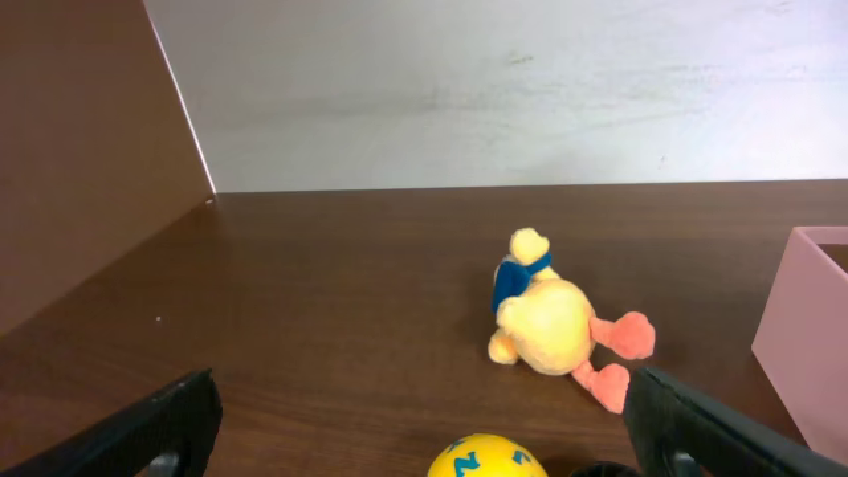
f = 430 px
If someone denied that the plush duck is nearer the camera than the ball, would they be right or wrong? Answer in JSON.

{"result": "right"}

Which would a tape measure from the camera show a bigger reading for, the plush duck or the ball? Answer in JSON.

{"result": "the plush duck"}

